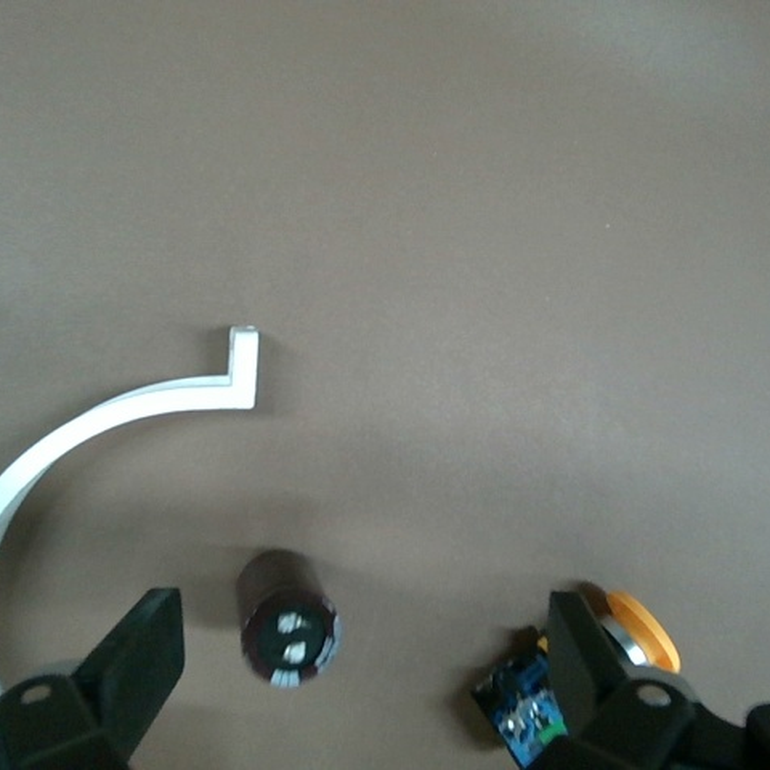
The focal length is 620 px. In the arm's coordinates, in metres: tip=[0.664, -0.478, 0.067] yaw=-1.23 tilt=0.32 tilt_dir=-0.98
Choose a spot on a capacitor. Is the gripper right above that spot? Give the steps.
Capacitor: at (291, 624)
Spot straight below the gripper: (318, 557)
Error right in the image ≈ -0.015 m
Error up in the image ≈ -0.007 m
Image right, in the arm's axes = (cos(yaw), sin(yaw)) = (cos(-1.23), sin(-1.23)) = (0.334, -0.942)
Image up, in the arm's axes = (-sin(yaw), cos(yaw)) = (0.942, 0.334)
Move = error right × image right + error up × image up = -0.015 × (0.334, -0.942) + (-0.007) × (0.942, 0.334) = (-0.012, 0.012) m
Target = tip + move = (0.664, -0.478) + (-0.012, 0.012) = (0.652, -0.466) m
Length of the move = √((-0.012)² + 0.012²) = 0.017 m
Lined up (within 0.02 m)? 0.017 < 0.02, so yes
